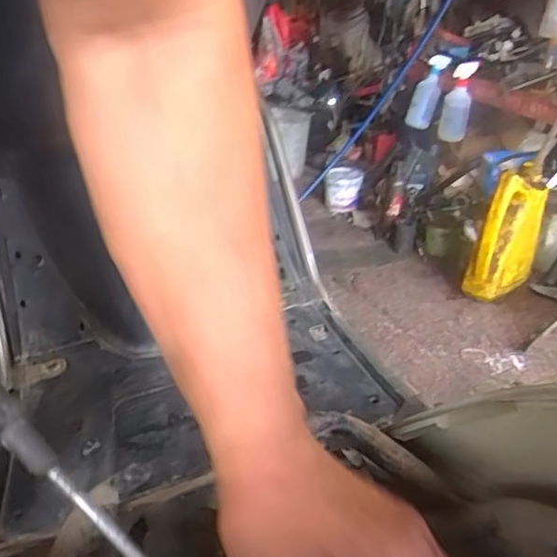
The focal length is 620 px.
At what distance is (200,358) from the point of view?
27.1 cm

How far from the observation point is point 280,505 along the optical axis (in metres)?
0.25

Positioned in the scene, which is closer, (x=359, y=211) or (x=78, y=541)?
(x=78, y=541)

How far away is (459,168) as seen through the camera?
6.028 ft

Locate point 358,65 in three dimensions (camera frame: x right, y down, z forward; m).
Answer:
(0.340, -0.908, 2.636)

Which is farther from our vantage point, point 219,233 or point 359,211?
point 359,211

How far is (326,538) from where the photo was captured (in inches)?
9.42

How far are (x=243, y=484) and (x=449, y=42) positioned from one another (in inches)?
69.62

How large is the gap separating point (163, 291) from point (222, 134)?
7.6cm

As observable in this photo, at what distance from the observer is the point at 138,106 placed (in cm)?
27.1

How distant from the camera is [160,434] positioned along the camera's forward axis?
2.087 feet

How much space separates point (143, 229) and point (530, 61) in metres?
1.59

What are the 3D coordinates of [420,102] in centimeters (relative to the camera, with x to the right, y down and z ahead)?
(40.4, -50.1, 177.1)

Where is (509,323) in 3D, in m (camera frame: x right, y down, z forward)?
(0.516, 0.101, 1.408)

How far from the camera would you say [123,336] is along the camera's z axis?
80.7 centimetres

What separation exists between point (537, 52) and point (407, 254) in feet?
2.06

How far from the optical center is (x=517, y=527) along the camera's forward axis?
329mm

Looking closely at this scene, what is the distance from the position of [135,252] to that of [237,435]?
94 mm

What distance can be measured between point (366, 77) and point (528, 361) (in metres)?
1.43

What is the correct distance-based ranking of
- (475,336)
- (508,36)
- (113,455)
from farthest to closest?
(508,36)
(475,336)
(113,455)

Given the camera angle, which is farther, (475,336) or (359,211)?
(359,211)

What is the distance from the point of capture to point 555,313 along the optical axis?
139.8cm

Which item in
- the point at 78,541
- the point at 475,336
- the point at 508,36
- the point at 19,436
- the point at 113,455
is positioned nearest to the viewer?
the point at 19,436
